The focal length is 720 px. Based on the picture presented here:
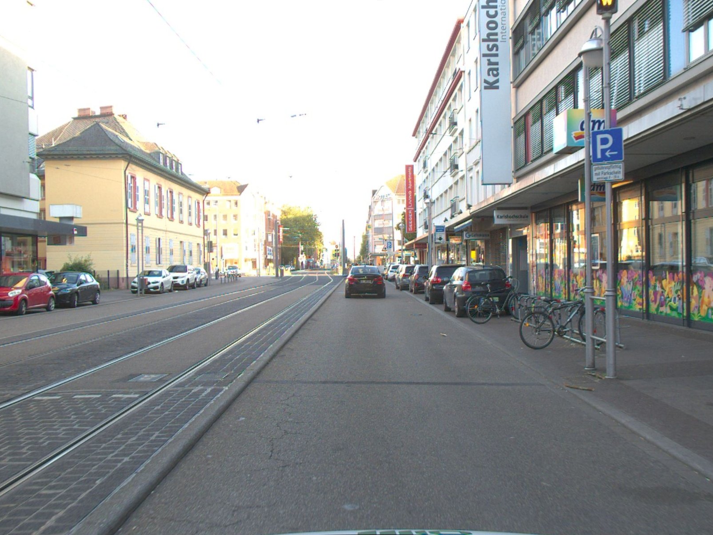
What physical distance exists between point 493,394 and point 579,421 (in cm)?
163

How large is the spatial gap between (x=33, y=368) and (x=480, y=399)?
22.6 ft

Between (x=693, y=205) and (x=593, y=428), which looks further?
(x=693, y=205)

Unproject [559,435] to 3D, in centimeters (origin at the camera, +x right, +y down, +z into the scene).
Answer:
(190, 150, 668)

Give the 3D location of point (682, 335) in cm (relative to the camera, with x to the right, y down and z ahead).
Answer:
(610, 122, 1329)

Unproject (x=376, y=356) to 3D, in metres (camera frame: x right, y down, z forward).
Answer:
(0.35, 1.45, 12.28)

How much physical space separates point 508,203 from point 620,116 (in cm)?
821

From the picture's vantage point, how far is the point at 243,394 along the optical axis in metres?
8.53

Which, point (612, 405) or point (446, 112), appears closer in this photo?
point (612, 405)

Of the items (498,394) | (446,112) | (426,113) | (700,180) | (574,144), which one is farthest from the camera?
(426,113)

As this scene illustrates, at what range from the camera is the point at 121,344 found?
45.8 ft

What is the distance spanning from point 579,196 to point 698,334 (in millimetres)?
5237

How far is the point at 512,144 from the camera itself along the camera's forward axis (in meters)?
31.1

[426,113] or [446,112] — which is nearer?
[446,112]

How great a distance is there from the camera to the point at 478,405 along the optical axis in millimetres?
8047

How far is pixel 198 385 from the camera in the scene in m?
8.95

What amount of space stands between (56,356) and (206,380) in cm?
425

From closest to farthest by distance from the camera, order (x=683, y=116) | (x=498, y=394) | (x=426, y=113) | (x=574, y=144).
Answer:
(x=498, y=394) < (x=683, y=116) < (x=574, y=144) < (x=426, y=113)

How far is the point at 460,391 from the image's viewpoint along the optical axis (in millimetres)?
8951

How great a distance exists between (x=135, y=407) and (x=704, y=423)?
5757 mm

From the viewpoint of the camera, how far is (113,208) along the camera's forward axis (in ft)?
166

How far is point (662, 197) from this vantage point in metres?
17.6

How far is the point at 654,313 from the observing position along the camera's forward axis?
1653cm
